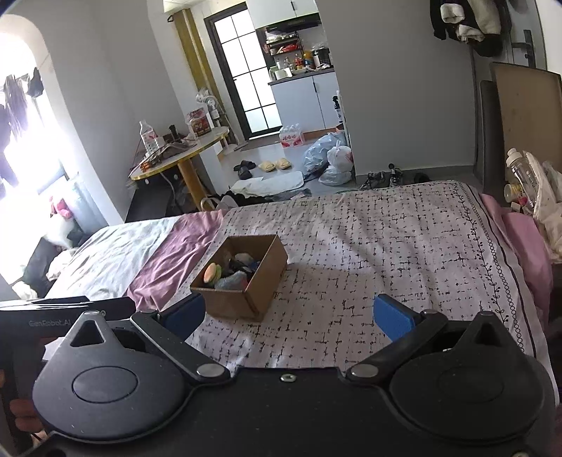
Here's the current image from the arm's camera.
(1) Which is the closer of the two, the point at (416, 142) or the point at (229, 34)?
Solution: The point at (416, 142)
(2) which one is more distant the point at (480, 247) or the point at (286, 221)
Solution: The point at (286, 221)
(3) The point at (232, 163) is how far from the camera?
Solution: Roughly 2.84 m
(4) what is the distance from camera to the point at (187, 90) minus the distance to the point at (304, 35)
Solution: Roughly -0.71 m
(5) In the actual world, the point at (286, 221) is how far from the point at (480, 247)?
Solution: Roughly 0.57 m
